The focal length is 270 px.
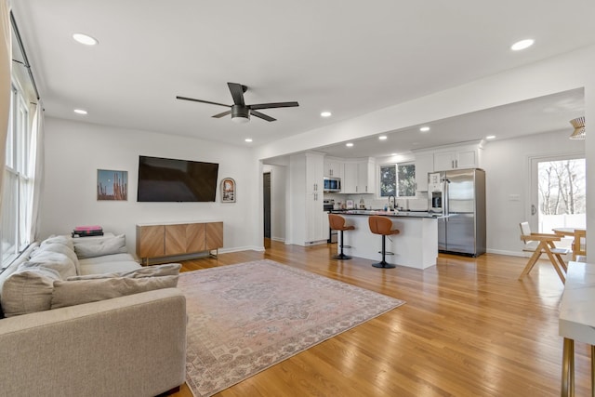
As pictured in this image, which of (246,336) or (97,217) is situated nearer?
(246,336)

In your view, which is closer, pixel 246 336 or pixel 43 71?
pixel 246 336

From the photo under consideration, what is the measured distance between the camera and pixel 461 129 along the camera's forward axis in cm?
496

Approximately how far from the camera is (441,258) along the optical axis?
18.1 feet

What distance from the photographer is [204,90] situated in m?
3.35

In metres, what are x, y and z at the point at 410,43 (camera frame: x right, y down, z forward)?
(0.99, -1.37, 2.36)

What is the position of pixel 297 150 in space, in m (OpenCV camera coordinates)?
(0.01, -1.00, 5.54)

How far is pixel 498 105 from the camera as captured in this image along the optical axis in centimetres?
288

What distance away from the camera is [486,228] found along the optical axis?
611cm

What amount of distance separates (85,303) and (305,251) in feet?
16.5

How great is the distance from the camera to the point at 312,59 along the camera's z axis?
2650 millimetres

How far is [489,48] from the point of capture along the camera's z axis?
2.44m

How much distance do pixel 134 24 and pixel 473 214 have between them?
20.9 ft

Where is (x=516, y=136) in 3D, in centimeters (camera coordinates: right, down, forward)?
(457, -130, 561)

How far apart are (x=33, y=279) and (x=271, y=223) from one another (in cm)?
706

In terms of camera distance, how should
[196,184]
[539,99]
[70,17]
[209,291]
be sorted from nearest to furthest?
[70,17]
[539,99]
[209,291]
[196,184]

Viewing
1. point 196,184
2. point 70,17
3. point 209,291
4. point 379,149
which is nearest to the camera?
point 70,17

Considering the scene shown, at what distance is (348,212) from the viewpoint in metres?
5.68

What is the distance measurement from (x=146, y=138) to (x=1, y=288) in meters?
4.42

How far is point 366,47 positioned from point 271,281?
318cm

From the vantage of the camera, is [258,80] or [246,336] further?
[258,80]

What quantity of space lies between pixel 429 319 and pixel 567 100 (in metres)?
3.49

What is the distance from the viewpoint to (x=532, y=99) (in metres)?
2.70
